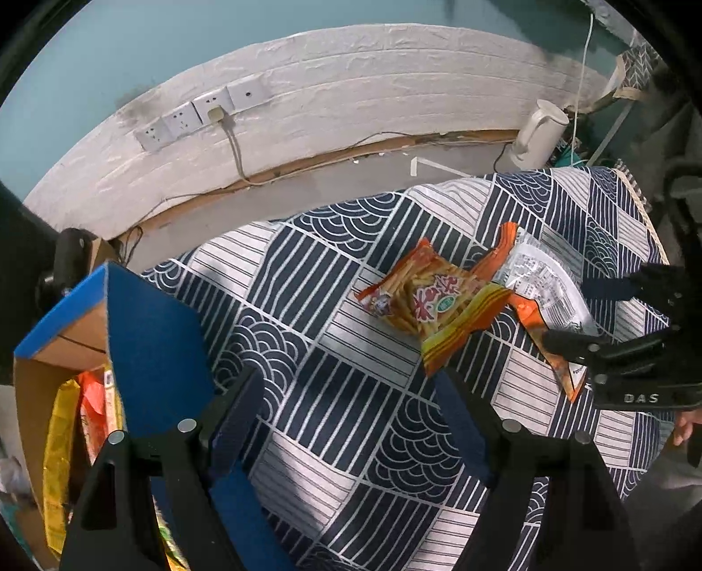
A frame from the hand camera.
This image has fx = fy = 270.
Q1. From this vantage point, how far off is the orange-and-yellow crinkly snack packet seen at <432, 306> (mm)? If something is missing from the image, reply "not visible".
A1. approximately 152 millimeters

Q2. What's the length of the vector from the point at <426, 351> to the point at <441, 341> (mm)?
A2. approximately 11 millimeters

